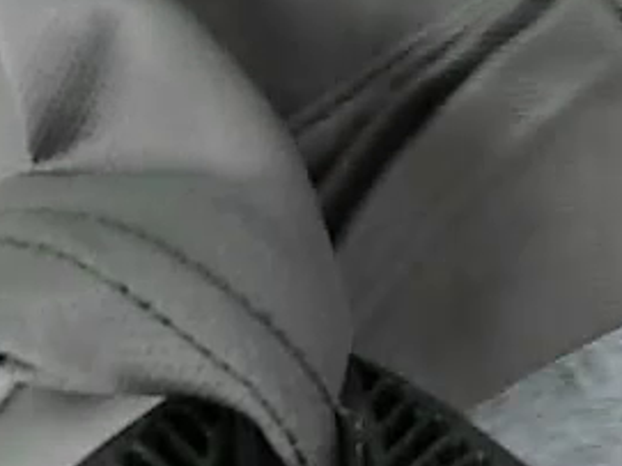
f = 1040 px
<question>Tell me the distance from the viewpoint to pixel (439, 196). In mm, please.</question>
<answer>191</answer>
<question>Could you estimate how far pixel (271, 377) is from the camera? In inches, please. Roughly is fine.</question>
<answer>5</answer>
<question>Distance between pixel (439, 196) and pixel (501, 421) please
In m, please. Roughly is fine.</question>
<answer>0.06</answer>
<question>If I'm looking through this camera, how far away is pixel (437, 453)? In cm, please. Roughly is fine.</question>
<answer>11</answer>
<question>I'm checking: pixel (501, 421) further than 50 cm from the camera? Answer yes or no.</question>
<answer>no</answer>
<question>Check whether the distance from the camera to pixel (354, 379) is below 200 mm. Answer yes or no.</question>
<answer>yes</answer>
